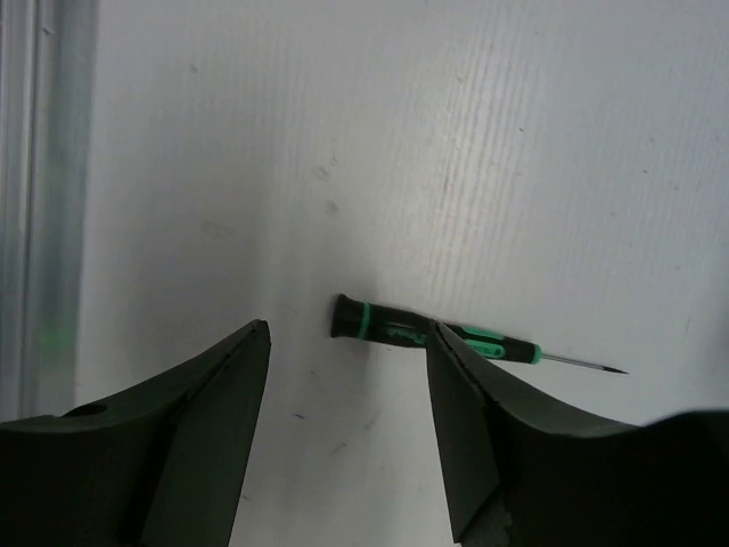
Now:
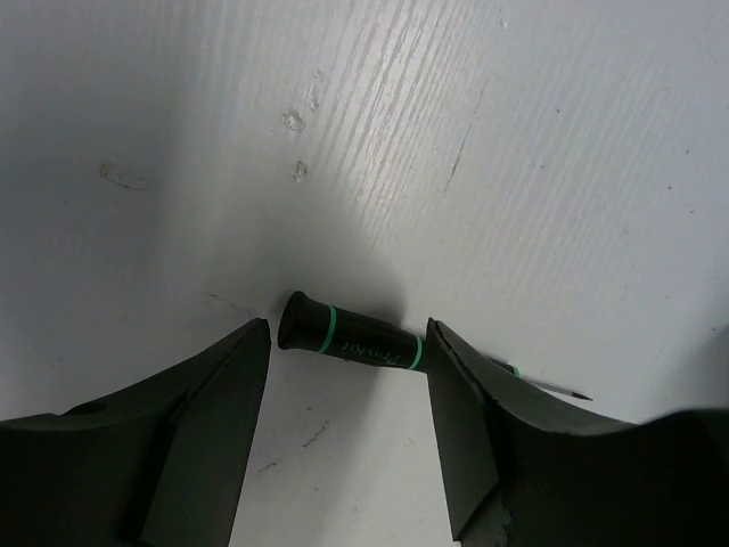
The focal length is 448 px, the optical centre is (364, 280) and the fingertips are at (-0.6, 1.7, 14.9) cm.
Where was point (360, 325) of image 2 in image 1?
[391, 315]
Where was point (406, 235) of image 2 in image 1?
[417, 243]
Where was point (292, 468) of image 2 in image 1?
[358, 449]
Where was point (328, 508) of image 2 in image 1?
[395, 488]
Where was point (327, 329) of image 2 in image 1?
[361, 323]
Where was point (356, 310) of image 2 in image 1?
[390, 307]
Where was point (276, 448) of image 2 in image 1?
[342, 430]
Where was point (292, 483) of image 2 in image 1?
[360, 463]
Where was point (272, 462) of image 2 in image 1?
[341, 443]
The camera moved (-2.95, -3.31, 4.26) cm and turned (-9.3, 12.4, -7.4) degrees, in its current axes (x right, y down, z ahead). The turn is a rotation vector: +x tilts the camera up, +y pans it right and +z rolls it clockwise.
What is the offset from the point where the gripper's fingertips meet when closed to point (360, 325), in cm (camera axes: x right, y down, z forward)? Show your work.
Match in image 1: (391, 315)
Lens distortion: small
Corrected for the turn = (391, 315) rotated by (9.3, -12.4, 7.4) degrees = (293, 239)
Parallax in y = 239 − 325 = -86 px
Pixels from centre = 239 − 280 = -41 px
Depth = (focal length × move down − pixels from centre × move ahead) ÷ parallax = (448 × (-3.31) − (-41) × 4.26) ÷ (-86) = (-1482.88 − (-174.66)) ÷ (-86) = -1308.22 ÷ (-86) = 15.2 cm
Right of the camera = (x − centre x) × depth ÷ focal length = (360 − 364) × 15.2 ÷ 448 = -0.1 cm
Down from the camera = (y − centre y) × depth ÷ focal length = (325 − 280) × 15.2 ÷ 448 = 1.5 cm
Offset = (right, down, depth) − fingertips = (-0.1, 1.5, 15.2) − (-0.6, 1.7, 14.9) = (0.5, -0.2, 0.3) cm
Is that point where the fingertips would close? yes
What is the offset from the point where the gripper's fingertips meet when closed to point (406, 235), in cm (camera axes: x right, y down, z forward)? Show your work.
Match in image 1: (417, 243)
Lens distortion: small
Corrected for the turn = (417, 243) rotated by (9.3, -12.4, 7.4) degrees = (329, 169)
Parallax in x = 329 − 406 = -77 px
Pixels from centre = 329 − 364 = -35 px
Depth = (focal length × move right − pixels from centre × move ahead) ÷ parallax = (448 × (-2.95) − (-35) × 4.26) ÷ (-77) = (-1321.6 − (-149.1)) ÷ (-77) = -1172.5 ÷ (-77) = 15.2 cm
Right of the camera = (x − centre x) × depth ÷ focal length = (406 − 364) × 15.2 ÷ 448 = 1.4 cm
Down from the camera = (y − centre y) × depth ÷ focal length = (235 − 280) × 15.2 ÷ 448 = -1.5 cm
Offset = (right, down, depth) − fingertips = (1.4, -1.5, 15.2) − (-0.6, 1.7, 14.9) = (2.0, -3.2, 0.3) cm
Is that point where the fingertips would close? no
